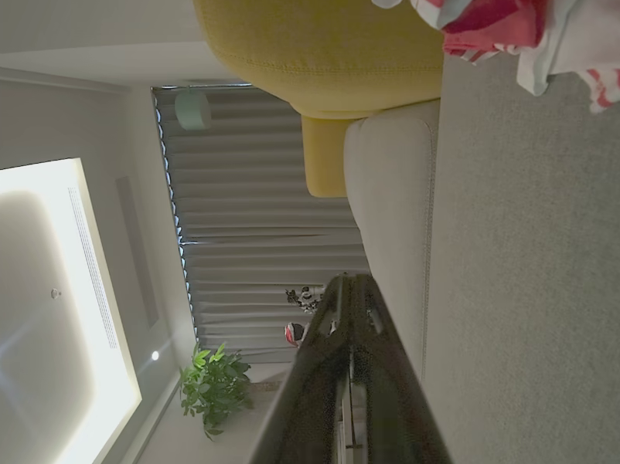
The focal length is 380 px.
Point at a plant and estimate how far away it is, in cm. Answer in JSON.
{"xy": [215, 381], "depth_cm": 353.9}
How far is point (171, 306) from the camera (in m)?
4.17
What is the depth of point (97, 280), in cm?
294.8
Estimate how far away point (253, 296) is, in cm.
419.3
